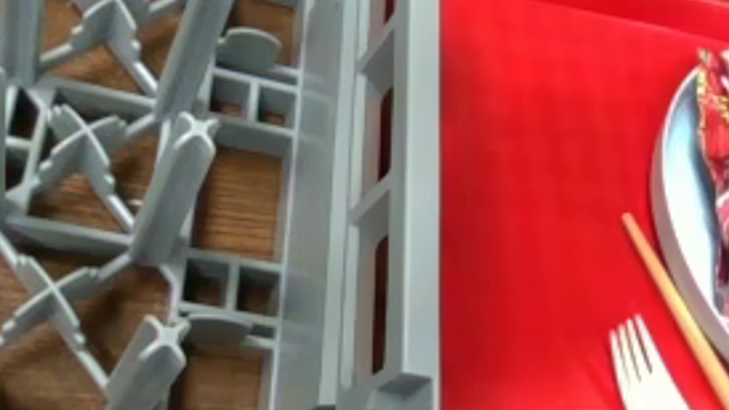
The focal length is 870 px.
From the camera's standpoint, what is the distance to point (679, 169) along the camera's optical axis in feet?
1.243

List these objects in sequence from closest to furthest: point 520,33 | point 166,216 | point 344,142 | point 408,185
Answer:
point 408,185, point 166,216, point 344,142, point 520,33

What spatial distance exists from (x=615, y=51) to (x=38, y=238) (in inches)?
10.77

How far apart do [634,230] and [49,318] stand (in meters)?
0.236

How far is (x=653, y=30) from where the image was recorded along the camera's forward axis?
0.424m

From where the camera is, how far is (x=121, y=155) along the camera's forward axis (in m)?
0.291

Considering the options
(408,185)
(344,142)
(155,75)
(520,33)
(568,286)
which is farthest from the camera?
(520,33)

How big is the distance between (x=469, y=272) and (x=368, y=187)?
94mm

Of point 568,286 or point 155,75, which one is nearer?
point 155,75

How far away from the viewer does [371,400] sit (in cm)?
21.1

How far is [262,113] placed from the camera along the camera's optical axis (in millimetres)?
318

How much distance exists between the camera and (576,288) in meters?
0.346

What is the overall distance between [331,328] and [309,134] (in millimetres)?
84

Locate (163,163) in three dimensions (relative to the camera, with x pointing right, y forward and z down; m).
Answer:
(-0.052, 0.220, -0.011)

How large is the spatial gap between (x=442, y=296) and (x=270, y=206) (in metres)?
0.072

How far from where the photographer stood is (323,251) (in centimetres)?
26.1

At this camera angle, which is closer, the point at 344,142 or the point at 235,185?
the point at 344,142

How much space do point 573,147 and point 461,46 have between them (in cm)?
6.4

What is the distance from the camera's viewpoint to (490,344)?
1.055 feet

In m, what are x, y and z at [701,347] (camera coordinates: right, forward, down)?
(0.132, 0.348, 0.056)

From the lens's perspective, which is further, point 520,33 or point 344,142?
point 520,33

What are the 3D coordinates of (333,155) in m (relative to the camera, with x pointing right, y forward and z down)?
(-0.010, 0.269, -0.015)

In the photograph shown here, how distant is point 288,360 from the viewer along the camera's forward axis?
26.7 cm
